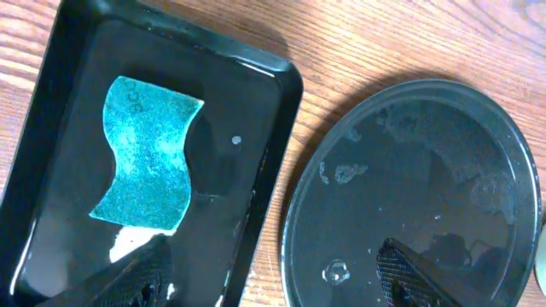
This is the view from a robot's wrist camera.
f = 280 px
Q: Is the green sponge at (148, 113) less than 0.09 m from where the fingers end? (Y/N)
A: N
Q: Report fingertip-to-rectangular tray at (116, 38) range.
A: 0.23 m
